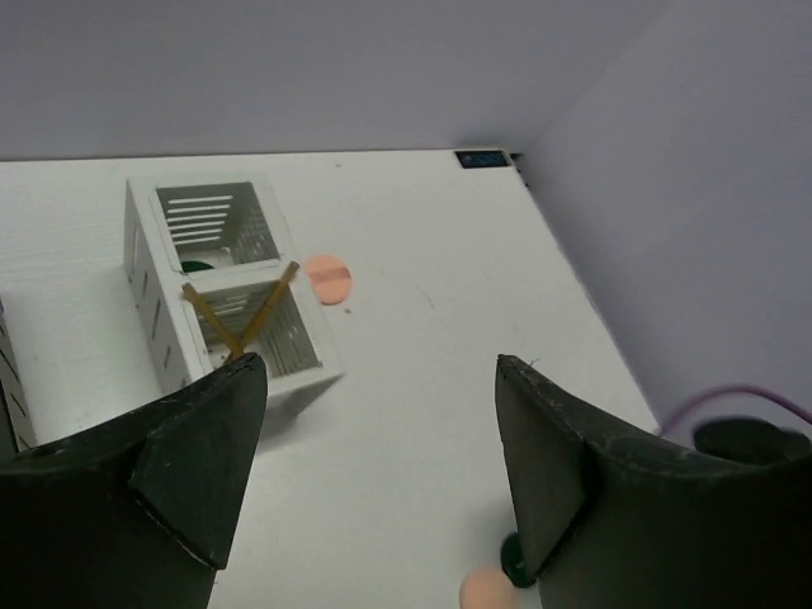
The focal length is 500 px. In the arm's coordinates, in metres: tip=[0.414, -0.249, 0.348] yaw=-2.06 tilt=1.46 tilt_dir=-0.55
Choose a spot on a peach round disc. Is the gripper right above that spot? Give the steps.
Peach round disc: at (331, 279)
Where the gripper would land: (202, 524)
Offset right in the image ≈ 0.084 m
Offset up in the image ≈ 0.255 m
Image right, in the arm's axes = (cos(yaw), sin(yaw)) = (cos(-2.06), sin(-2.06)) = (-0.470, -0.883)
Image up, in the arm's axes = (-sin(yaw), cos(yaw)) = (0.883, -0.470)
Move = offset right × image right + offset up × image up = 0.084 × (-0.470, -0.883) + 0.255 × (0.883, -0.470) = (0.186, -0.194) m
Target = tip + move = (0.414, -0.249) + (0.186, -0.194) = (0.600, -0.443) m
Length of the move = √(0.186² + (-0.194)²) = 0.269 m
Lined up (within 0.02 m)? 0.269 ≥ 0.02, so no
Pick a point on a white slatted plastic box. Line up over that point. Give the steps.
White slatted plastic box: at (221, 221)
Where the gripper would land: (202, 524)
Offset right in the image ≈ -0.045 m (as if seen from straight overhead; perspective puts the point's pixel right of the landing spot)
Offset up in the image ≈ 0.238 m
Image right, in the arm's axes = (cos(yaw), sin(yaw)) = (cos(-2.06), sin(-2.06)) = (-0.470, -0.883)
Image up, in the arm's axes = (-sin(yaw), cos(yaw)) = (0.883, -0.470)
Move = offset right × image right + offset up × image up = -0.045 × (-0.470, -0.883) + 0.238 × (0.883, -0.470) = (0.231, -0.072) m
Target = tip + move = (0.414, -0.249) + (0.231, -0.072) = (0.645, -0.321) m
Length of the move = √(0.231² + (-0.072)²) = 0.242 m
Lined up already (within 0.02 m)? 0.242 ≥ 0.02, so no
